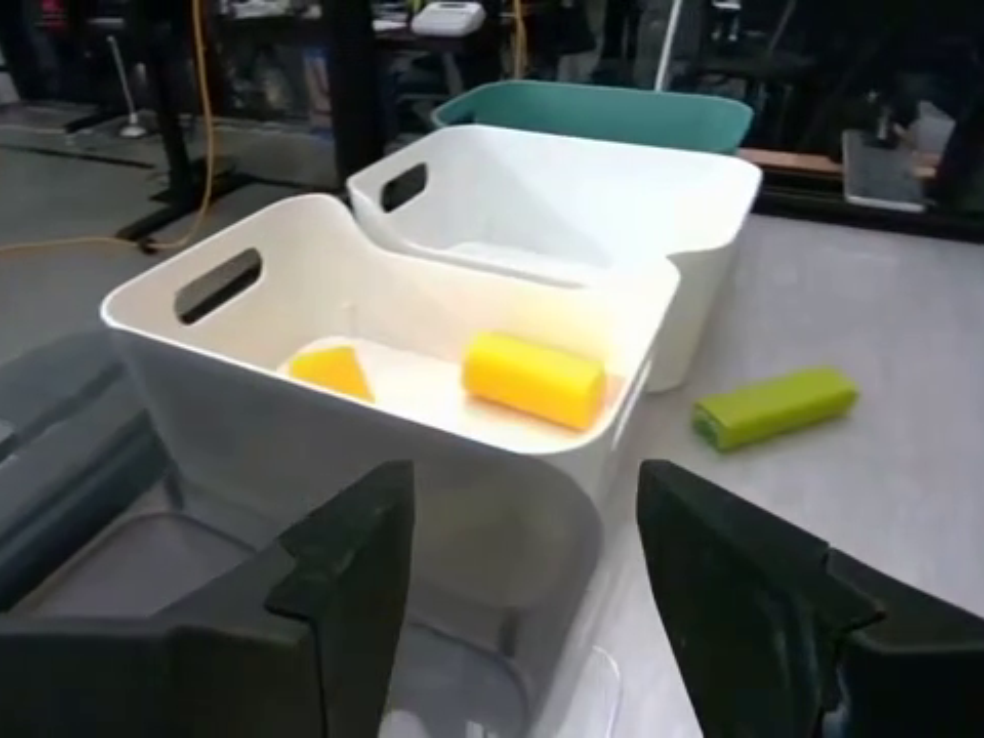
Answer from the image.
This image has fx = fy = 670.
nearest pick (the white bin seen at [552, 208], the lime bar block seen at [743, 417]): The lime bar block
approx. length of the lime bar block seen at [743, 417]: 8.0 cm
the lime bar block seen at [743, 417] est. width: 2.6 cm
